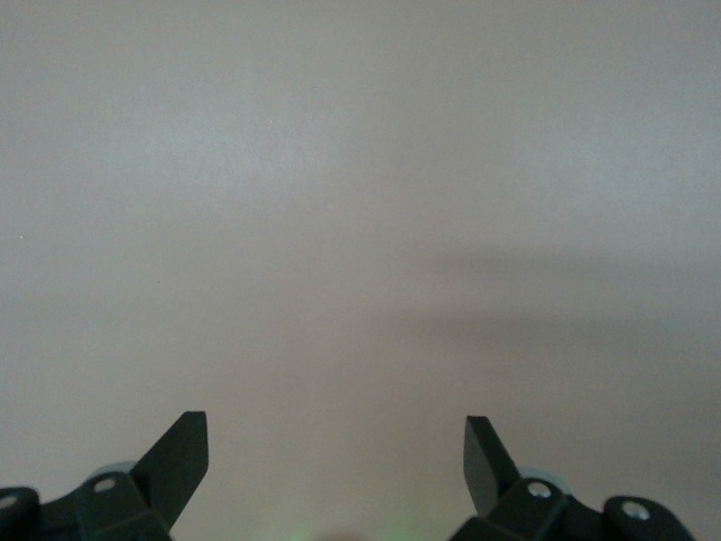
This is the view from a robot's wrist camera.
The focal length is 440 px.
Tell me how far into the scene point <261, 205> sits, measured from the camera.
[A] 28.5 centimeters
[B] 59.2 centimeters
B

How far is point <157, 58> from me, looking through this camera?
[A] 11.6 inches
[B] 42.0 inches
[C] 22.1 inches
C

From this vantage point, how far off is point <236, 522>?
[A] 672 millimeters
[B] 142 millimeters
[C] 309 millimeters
A

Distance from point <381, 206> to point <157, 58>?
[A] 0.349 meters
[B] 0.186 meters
A

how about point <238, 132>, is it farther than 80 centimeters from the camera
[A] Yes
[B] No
B

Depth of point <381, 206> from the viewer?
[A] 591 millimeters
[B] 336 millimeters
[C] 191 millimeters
A

